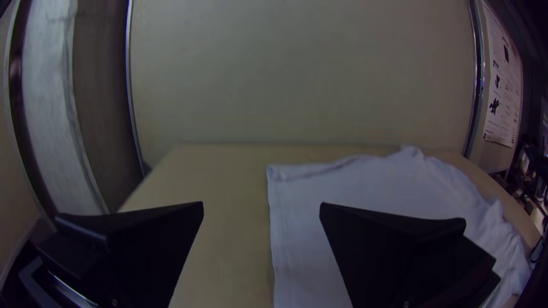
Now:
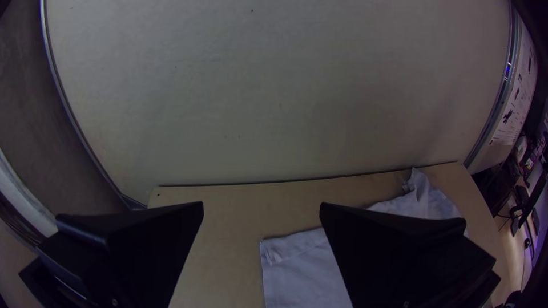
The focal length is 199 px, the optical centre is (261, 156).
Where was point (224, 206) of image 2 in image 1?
[233, 149]
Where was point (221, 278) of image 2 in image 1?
[222, 187]
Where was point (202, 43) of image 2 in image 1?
[235, 23]
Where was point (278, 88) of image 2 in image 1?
[282, 56]
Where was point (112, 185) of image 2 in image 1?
[133, 138]
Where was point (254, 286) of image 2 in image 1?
[256, 194]
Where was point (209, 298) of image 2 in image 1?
[206, 201]
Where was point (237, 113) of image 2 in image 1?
[253, 72]
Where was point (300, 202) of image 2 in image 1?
[302, 151]
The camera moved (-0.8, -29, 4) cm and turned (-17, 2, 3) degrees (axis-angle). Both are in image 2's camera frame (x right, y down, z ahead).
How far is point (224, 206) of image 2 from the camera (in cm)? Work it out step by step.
Same point in image 1: (233, 149)
Lens distortion: small
Corrected for the turn = (233, 149) rotated by (17, -2, -3) degrees = (222, 89)
Parallax in y = 89 - 206 = -117 px
Pixels from centre = 89 - 156 = -67 px
Depth = (focal length * move down - pixels from centre * move ahead) / parallax = (199 * (-29) - (-67) * 4) / (-117) = (-5771 - (-268)) / (-117) = -5503 / (-117) = 47.0 cm
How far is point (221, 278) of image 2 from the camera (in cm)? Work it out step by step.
Same point in image 1: (222, 187)
Lens distortion: too large to triangulate
Depth by eye ~ 33.3 cm
